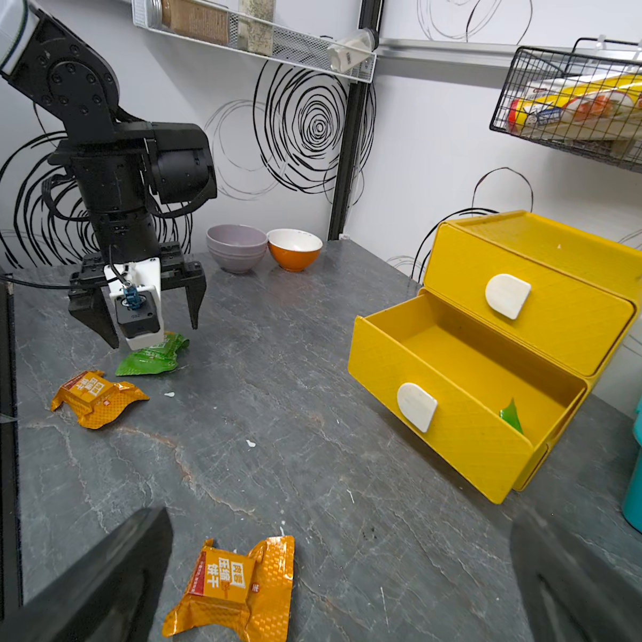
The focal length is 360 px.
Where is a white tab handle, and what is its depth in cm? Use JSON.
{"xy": [416, 402], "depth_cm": 31.3}
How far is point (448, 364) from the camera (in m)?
0.421
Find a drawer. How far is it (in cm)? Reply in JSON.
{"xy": [573, 319], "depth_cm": 31.1}
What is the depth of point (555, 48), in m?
0.546
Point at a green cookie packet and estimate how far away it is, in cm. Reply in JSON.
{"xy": [152, 359], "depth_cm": 44.2}
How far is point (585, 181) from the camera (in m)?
0.572
